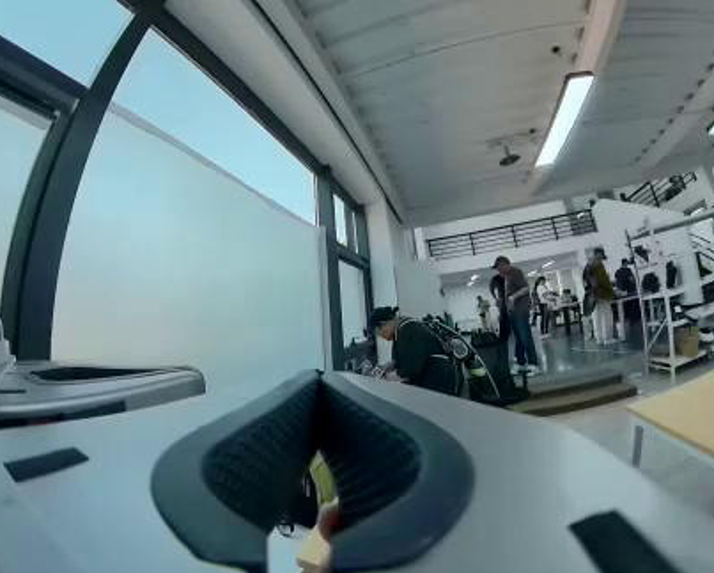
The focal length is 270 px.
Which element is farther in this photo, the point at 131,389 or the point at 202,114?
the point at 202,114

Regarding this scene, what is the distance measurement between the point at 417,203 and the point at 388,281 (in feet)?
5.154

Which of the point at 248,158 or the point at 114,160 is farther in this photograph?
the point at 248,158

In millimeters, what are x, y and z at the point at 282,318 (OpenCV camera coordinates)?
(-408, 183, 1453)

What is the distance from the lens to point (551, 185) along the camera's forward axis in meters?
3.220

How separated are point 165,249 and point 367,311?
83.03 inches

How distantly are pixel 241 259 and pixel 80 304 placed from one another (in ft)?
2.344

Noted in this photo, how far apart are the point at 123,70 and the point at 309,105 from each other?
1082 millimetres

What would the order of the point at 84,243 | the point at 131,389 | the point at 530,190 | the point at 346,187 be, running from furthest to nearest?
1. the point at 530,190
2. the point at 346,187
3. the point at 84,243
4. the point at 131,389

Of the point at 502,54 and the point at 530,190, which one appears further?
the point at 530,190

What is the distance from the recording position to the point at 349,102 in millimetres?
1623

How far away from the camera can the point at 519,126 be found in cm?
207.7

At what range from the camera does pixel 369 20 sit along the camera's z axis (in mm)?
1052

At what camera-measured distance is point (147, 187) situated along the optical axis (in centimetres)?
73.5

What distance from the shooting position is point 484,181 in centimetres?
318.5

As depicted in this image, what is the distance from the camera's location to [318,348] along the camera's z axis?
1.794 m

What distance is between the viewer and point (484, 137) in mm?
2243

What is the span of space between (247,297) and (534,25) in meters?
2.314

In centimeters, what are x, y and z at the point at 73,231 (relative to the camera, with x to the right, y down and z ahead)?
(-81.0, -12.5, 51.0)

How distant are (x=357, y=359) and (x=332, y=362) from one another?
52.7 centimetres

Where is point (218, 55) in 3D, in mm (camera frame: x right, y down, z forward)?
(-699, -1182, 955)

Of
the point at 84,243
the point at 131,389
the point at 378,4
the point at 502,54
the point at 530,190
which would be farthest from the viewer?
the point at 530,190

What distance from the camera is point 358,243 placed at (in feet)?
9.344
